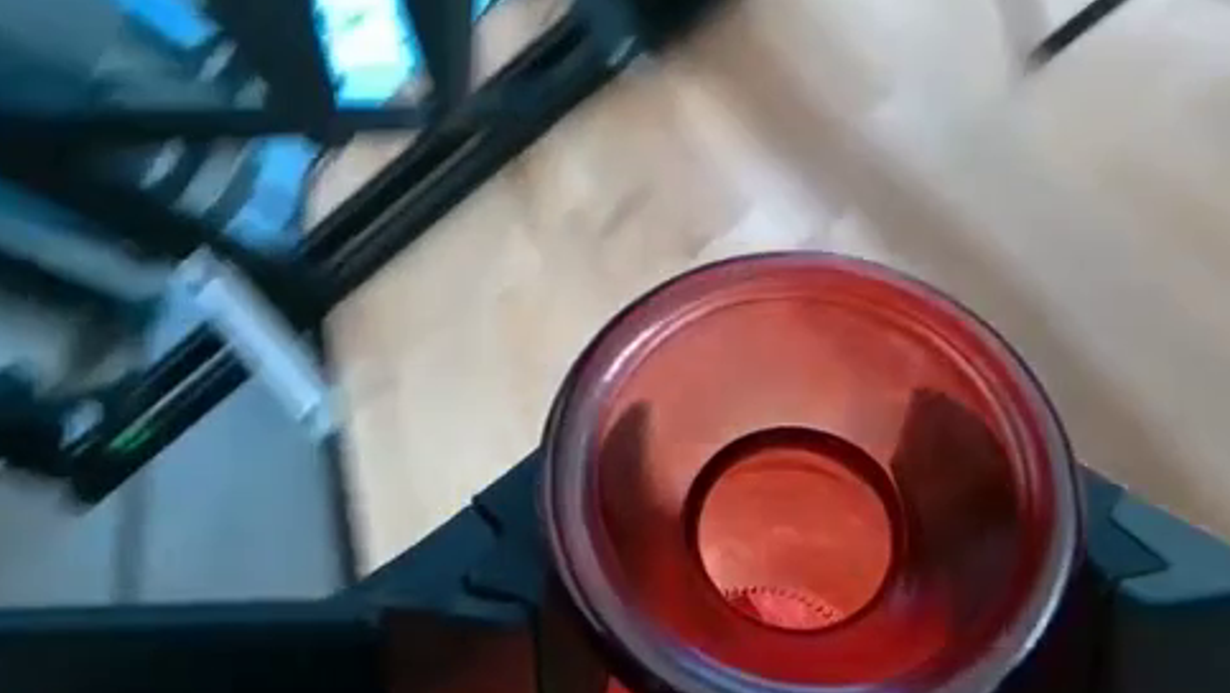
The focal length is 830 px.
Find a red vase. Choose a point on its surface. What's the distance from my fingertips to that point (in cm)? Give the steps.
Where the fingertips would meet: at (778, 436), depth ≈ 10.9 cm
Red vase: at (813, 523), depth ≈ 8.9 cm
Forward = object depth − fingertip depth = 8.9 − 10.9 = -2.0 cm
Right of the fingertips ≈ 0.2 cm
Down from the fingertips ≈ 0.6 cm
Total distance = √(forward² + right² + down²) = √((-2.0)² + 0.2² + 0.6²) = 2.1 cm
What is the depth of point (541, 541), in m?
0.07
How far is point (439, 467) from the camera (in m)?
0.51
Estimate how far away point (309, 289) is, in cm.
63.0
